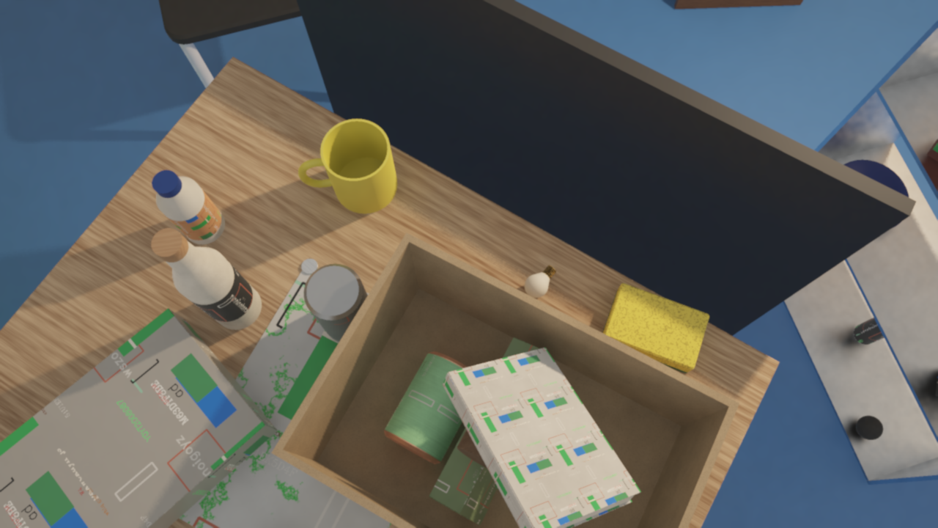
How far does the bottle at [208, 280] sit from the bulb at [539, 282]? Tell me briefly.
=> Straight line: 390 mm.
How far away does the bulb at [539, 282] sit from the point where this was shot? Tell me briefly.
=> Maybe 900 mm.
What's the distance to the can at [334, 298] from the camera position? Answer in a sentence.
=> The depth is 795 mm.
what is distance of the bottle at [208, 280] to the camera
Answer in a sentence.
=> The depth is 766 mm.
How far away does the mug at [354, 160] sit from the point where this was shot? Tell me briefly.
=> 984 mm from the camera.
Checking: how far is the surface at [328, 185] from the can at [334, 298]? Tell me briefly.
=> Roughly 211 mm.
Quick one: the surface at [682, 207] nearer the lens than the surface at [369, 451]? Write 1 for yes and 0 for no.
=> 0
